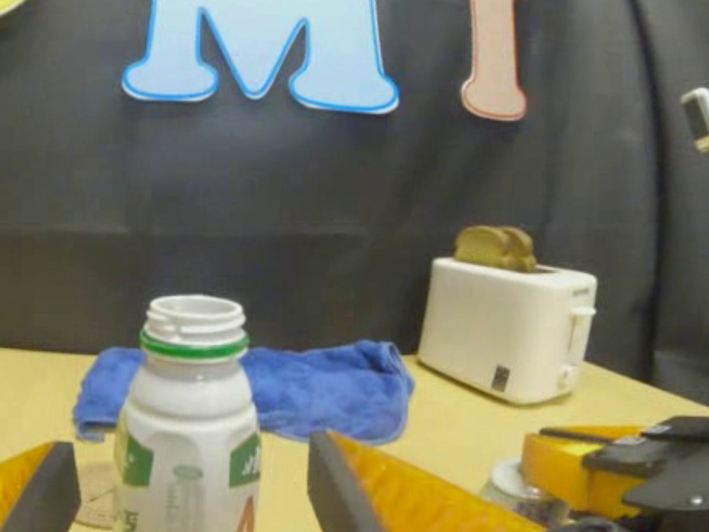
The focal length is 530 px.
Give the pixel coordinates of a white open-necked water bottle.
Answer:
(191,472)

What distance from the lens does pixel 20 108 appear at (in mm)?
536

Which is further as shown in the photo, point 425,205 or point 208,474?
point 425,205

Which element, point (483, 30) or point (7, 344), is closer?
point (7, 344)

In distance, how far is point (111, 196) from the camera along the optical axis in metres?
0.60

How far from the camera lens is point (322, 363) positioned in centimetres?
61.9

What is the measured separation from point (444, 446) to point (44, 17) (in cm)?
77.1

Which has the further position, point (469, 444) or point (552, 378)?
point (552, 378)

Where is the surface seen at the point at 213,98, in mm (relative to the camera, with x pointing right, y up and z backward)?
(-176, 250, -630)

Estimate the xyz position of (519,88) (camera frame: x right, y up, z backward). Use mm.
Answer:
(302, 322, -815)

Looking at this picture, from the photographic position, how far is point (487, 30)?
78.5cm

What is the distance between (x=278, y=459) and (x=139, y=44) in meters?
0.59

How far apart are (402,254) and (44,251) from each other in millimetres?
495

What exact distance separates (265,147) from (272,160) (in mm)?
21

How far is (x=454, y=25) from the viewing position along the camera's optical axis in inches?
29.74

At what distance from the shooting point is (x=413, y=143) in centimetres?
74.3

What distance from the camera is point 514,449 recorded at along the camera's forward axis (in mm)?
492

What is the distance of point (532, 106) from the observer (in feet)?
2.71

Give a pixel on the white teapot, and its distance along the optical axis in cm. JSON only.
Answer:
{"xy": [511, 487], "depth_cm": 29.2}
